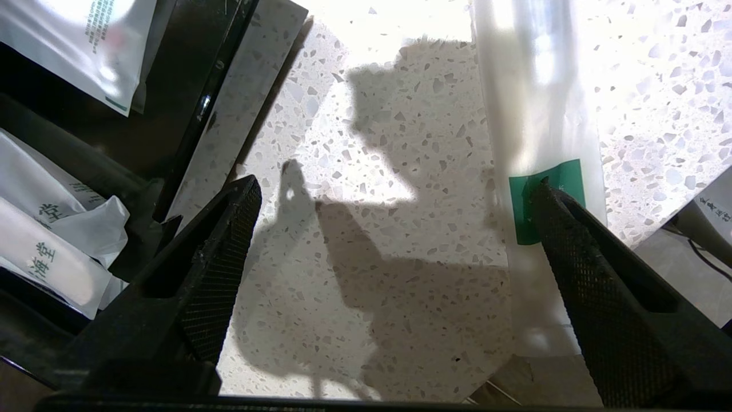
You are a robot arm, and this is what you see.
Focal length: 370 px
Question: Can you tell how far the point at (460, 127) is from the camera?
Answer: roughly 5.8 in

Question: Would you say the point at (503, 21) or the cream speckled counter located at (371, 286) is farther from the camera?
Answer: the cream speckled counter located at (371, 286)

Question: Work out how far the point at (572, 311) is from the camera's viewpoint.
Answer: roughly 3.8 in

Question: Check whether the distance from the camera to the point at (496, 250) exceeds 10 in. Return a boolean.
Answer: false

Question: How far does the camera sit from the point at (287, 220)?
Answer: roughly 6.9 in

Question: Say which is nearer to the lens: the point at (16, 61) or the point at (527, 111).
Answer: the point at (527, 111)

